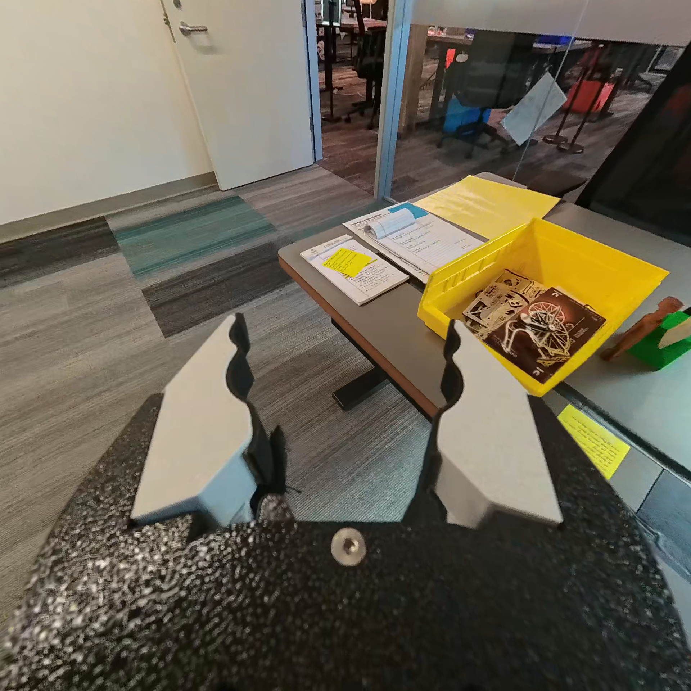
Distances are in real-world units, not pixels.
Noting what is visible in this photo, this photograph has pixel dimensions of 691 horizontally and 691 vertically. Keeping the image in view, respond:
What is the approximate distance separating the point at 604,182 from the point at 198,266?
188.1 centimetres

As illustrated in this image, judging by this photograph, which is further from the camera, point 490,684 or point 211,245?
point 211,245

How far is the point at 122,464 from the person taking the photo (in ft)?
0.219

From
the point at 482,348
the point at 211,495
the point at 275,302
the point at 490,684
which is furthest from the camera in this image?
the point at 275,302

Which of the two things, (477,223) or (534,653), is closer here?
(534,653)

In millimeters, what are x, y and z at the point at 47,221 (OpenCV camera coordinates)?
(-2022, -841, 1966)

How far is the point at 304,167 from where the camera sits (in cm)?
269.8

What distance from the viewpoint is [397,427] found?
1.098 m

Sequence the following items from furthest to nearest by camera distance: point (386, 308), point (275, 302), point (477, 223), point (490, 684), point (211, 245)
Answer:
1. point (211, 245)
2. point (275, 302)
3. point (477, 223)
4. point (386, 308)
5. point (490, 684)

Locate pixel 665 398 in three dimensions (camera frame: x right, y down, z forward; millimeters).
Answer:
(453, 75, 410)

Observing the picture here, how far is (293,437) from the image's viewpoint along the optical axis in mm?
1072

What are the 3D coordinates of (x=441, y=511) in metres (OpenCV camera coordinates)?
(0.024, 0.042, 0.073)

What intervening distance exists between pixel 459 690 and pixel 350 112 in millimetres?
4825

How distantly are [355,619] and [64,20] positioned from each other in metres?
2.738

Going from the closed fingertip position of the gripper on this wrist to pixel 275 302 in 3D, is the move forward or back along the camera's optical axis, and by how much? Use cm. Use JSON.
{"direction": "forward", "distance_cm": 139.0}

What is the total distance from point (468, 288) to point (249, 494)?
532 mm

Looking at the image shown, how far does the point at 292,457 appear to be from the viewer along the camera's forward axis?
1026 millimetres

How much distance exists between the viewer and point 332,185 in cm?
246.7

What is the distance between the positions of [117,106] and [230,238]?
105.2 cm

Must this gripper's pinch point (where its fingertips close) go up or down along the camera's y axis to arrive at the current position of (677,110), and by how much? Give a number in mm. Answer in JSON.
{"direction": "up", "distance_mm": 593}

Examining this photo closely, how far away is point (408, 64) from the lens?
5.679 feet

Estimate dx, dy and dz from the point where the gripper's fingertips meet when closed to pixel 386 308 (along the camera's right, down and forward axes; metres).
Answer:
(0.074, -0.052, 0.372)

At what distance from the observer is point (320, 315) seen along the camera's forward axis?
1476mm

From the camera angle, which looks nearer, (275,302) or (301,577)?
(301,577)

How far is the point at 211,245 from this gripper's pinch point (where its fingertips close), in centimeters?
203.1

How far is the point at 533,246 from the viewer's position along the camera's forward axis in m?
0.551

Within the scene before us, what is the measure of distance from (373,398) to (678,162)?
112.2 cm
